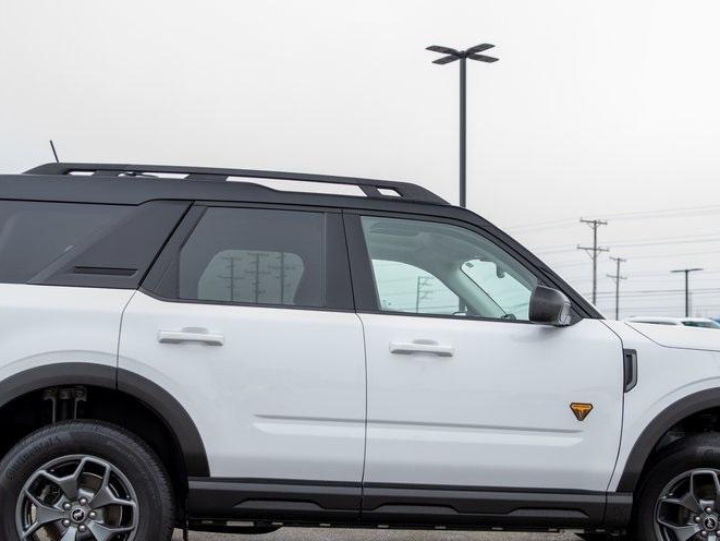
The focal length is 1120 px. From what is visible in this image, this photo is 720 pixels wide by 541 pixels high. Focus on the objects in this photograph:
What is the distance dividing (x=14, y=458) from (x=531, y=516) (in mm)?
2442

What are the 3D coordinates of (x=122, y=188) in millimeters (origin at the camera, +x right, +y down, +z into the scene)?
(-1184, -409, 5644)

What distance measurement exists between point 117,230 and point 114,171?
366 mm

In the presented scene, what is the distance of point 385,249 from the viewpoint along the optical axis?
5699 millimetres

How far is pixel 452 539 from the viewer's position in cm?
727

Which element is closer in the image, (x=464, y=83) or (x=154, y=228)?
(x=154, y=228)

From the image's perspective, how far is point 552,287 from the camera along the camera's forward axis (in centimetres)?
552

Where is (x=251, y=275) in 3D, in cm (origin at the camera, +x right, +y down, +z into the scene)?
(-54, 2, 556)

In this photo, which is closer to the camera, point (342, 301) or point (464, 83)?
point (342, 301)

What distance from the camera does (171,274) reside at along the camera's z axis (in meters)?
5.53

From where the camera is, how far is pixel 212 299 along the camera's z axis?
5.49 m

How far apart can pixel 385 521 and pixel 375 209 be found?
156 cm

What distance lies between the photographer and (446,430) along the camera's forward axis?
5.31m

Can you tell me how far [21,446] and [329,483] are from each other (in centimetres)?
144

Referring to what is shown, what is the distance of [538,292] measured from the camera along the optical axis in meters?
5.35

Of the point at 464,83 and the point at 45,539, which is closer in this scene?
the point at 45,539

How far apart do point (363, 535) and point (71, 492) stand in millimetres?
2701

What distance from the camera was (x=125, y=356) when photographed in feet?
17.5

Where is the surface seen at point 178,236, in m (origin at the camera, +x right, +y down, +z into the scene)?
(-0.90, -0.17, 5.60)

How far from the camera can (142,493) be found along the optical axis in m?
5.20

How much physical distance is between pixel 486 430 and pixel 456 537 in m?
2.27
